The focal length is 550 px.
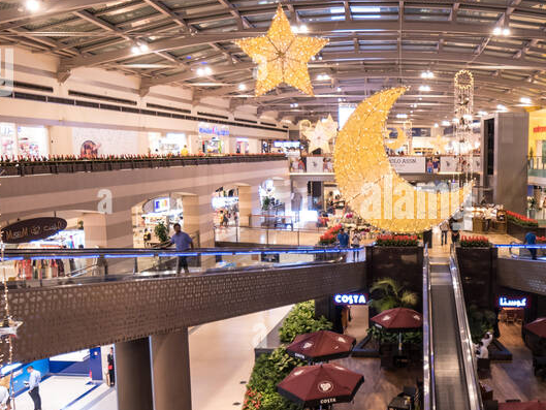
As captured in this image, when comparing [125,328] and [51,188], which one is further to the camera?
[51,188]

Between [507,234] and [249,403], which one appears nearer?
[249,403]

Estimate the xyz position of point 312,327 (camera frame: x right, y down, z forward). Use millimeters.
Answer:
(1356, 3910, 17348)

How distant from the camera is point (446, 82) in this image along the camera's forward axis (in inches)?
1590

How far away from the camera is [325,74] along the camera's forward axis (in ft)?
109

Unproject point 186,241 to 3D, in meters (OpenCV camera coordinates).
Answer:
(-1.65, 0.82, 12.49)

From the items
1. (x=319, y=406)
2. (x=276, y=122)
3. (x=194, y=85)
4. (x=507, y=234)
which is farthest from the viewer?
(x=276, y=122)

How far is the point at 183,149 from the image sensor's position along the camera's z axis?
39092mm

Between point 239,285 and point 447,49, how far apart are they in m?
20.4

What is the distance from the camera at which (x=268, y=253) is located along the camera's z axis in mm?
11835

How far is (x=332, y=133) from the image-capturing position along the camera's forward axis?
39635 mm

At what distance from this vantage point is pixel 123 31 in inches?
921

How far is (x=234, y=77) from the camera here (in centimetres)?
3440

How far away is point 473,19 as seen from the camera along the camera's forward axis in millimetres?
22333

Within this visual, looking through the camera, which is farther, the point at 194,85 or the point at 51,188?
the point at 194,85

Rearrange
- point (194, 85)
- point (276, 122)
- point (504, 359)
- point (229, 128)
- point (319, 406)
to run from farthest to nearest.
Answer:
point (276, 122)
point (229, 128)
point (194, 85)
point (504, 359)
point (319, 406)

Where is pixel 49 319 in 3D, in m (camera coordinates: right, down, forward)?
(-2.78, 1.56, 8.14)

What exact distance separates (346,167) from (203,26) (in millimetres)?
13101

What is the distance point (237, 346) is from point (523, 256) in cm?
1147

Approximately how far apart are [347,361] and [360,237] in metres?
5.57

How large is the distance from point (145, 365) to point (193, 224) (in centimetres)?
2100

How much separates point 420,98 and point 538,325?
1623 inches

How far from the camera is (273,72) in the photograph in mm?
15203
